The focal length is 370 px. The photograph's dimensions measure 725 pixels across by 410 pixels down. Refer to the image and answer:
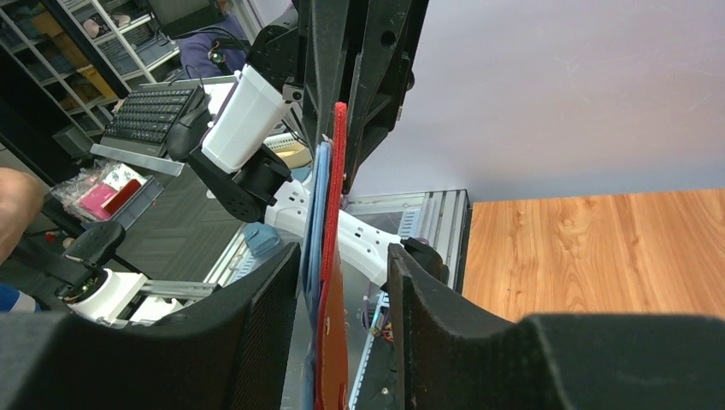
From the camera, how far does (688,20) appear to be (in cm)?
48.7

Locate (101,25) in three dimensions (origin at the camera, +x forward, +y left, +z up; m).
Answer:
(3.399, 2.407, 1.660)

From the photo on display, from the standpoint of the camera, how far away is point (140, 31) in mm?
3615

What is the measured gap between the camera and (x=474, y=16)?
55.9 centimetres

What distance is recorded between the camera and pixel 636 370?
0.100 feet

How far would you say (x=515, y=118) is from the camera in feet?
2.13

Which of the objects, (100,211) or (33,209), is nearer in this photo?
(33,209)

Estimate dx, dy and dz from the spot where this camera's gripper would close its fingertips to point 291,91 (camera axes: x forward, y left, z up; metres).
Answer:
(0.091, 0.039, 0.092)

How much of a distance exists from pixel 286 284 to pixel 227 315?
0.04 m

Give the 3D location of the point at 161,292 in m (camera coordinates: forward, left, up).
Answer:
(0.868, 0.470, -0.213)

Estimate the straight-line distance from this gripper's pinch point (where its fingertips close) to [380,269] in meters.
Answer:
0.36

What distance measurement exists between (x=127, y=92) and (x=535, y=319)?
4.59 m

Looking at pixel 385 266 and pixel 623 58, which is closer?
pixel 385 266

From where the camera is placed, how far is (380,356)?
0.57 m

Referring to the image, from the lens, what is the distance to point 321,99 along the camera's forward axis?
0.599 ft

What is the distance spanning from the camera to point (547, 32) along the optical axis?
544 mm

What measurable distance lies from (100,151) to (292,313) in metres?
0.84

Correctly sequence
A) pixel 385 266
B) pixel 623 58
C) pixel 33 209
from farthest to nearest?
1. pixel 33 209
2. pixel 623 58
3. pixel 385 266

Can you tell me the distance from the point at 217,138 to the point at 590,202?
62.9cm

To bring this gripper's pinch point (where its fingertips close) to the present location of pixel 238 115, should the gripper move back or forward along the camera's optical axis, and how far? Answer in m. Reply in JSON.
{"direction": "forward", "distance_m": 0.255}

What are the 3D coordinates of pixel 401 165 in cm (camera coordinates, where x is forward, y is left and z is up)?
(79.6, -9.1, 8.1)

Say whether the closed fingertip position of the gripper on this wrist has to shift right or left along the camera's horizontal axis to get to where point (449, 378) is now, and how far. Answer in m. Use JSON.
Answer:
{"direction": "right", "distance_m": 0.019}

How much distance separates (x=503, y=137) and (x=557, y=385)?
0.71 m

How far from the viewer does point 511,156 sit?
70.2cm

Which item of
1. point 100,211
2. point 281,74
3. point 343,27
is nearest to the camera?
point 343,27

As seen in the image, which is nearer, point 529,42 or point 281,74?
point 281,74

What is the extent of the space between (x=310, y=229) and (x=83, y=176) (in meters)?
3.96
